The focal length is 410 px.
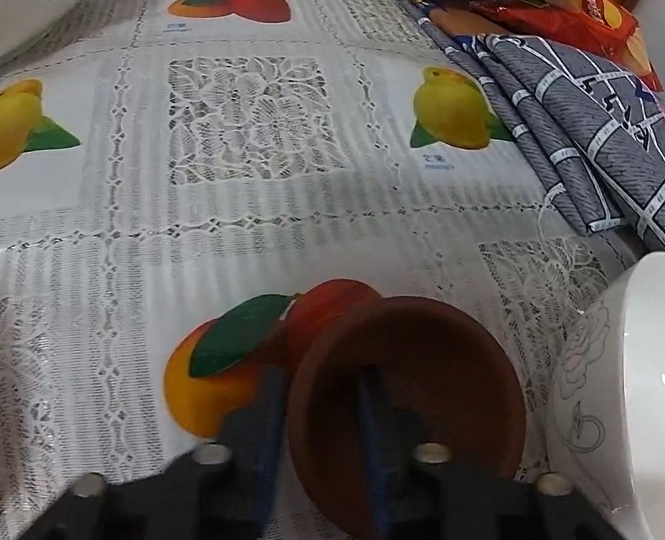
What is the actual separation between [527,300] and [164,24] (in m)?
0.25

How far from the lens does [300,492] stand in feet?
0.37

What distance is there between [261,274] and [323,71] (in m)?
0.13

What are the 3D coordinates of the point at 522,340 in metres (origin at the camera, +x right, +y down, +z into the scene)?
(0.079, 0.029, 0.155)

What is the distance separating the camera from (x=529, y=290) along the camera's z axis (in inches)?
6.57

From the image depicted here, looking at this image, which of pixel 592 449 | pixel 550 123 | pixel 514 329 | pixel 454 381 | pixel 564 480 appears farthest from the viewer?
pixel 550 123

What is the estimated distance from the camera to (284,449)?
115 millimetres

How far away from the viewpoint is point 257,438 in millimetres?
82

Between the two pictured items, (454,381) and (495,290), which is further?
(495,290)

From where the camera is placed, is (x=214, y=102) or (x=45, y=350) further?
(x=214, y=102)

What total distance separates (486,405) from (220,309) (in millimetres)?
92

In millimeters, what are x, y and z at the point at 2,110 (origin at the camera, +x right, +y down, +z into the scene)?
(-164, -81, 141)

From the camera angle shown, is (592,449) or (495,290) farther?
(495,290)

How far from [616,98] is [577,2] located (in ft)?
0.48

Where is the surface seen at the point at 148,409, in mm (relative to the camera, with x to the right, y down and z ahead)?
(-57, 43, 112)

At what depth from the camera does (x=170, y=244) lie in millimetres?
139

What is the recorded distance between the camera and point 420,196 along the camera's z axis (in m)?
0.18

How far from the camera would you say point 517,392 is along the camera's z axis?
111 mm

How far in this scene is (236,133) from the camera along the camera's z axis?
17.1cm

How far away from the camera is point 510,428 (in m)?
0.11

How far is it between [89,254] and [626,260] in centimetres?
26.3

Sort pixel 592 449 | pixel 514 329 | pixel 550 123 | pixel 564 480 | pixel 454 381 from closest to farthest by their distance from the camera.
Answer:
pixel 564 480
pixel 592 449
pixel 454 381
pixel 514 329
pixel 550 123

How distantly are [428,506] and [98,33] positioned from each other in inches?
10.95
